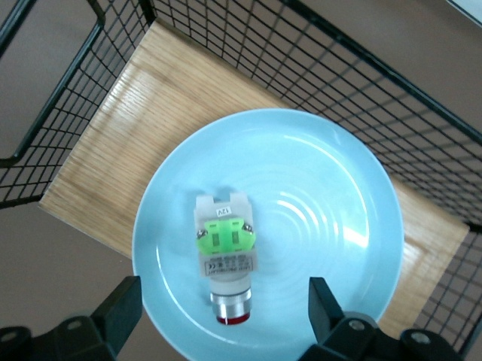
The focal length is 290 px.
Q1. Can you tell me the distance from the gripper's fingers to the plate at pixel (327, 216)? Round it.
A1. roughly 0.09 m

